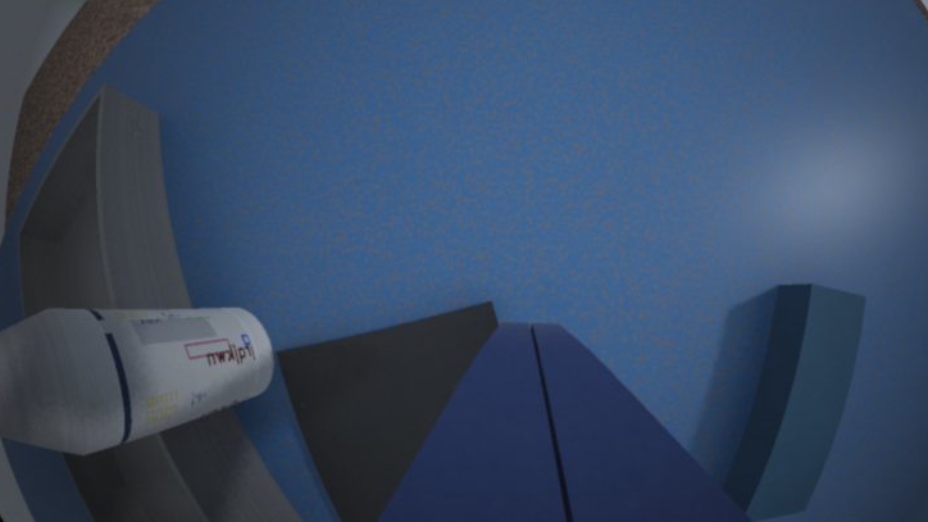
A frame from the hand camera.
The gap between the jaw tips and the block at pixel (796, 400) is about 13.5 cm.
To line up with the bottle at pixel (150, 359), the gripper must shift left.
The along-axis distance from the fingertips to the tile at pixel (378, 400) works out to 2.8 cm.
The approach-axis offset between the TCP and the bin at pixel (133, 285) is 1.4 cm.
